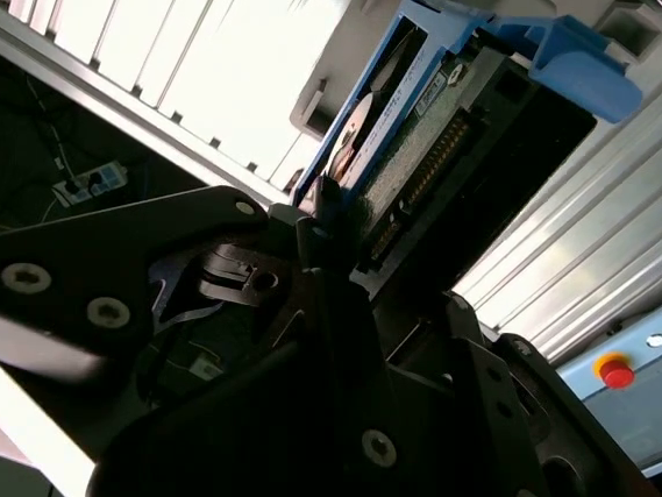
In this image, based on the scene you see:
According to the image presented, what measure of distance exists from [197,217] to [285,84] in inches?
12.76

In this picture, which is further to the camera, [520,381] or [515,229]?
[515,229]

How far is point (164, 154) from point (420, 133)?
35.3cm

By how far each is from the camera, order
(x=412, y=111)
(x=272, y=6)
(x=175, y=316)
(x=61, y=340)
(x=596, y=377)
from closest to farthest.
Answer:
(x=61, y=340) < (x=175, y=316) < (x=412, y=111) < (x=272, y=6) < (x=596, y=377)

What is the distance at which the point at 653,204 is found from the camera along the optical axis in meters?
0.435

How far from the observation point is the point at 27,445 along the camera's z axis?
68mm

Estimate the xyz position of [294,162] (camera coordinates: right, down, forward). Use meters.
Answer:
(-0.034, -0.080, 0.431)

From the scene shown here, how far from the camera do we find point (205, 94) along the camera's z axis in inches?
15.87

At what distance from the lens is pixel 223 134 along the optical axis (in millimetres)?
421

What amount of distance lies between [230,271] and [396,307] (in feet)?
0.157

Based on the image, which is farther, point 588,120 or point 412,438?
point 588,120

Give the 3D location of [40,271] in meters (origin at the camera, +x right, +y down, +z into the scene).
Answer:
(-0.045, 0.004, 0.070)

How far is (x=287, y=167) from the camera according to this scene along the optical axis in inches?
17.04

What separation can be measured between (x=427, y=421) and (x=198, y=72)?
0.384m

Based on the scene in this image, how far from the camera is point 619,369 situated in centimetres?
46.6

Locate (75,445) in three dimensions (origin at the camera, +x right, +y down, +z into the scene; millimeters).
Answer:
(-35, 27, 61)

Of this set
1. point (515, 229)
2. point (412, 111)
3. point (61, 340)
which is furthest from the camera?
point (515, 229)

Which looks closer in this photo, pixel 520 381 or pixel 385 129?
pixel 520 381

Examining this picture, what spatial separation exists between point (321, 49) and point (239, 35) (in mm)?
69

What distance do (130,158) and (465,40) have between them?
135.7cm

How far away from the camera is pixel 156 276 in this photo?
0.091 metres

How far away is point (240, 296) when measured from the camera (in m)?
0.109

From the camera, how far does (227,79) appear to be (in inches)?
15.59
